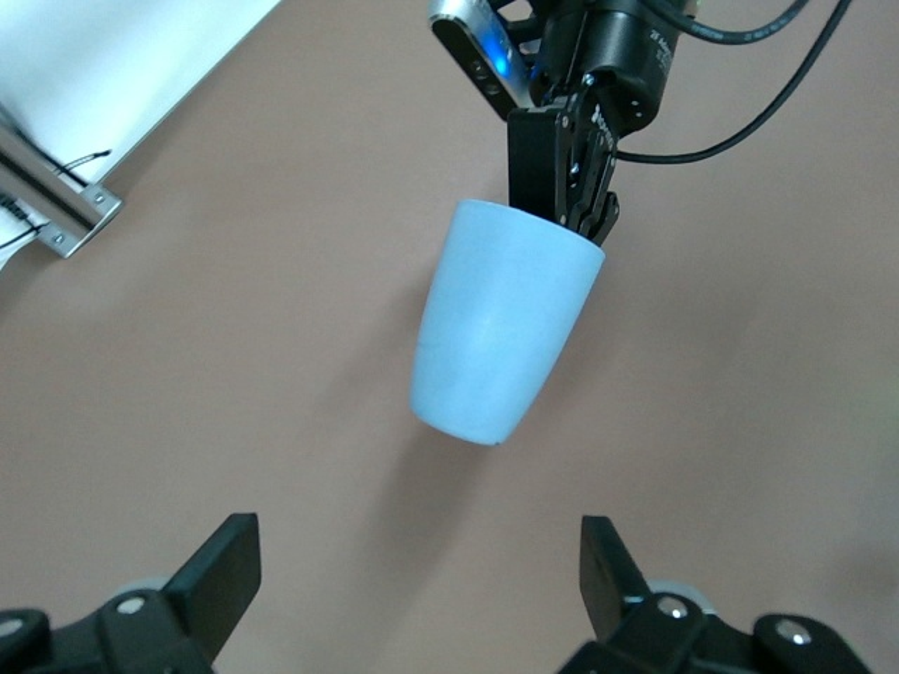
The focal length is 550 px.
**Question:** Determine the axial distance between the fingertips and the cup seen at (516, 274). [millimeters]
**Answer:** 127 millimeters

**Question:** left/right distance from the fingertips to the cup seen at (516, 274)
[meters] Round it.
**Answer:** Right by 0.04 meters

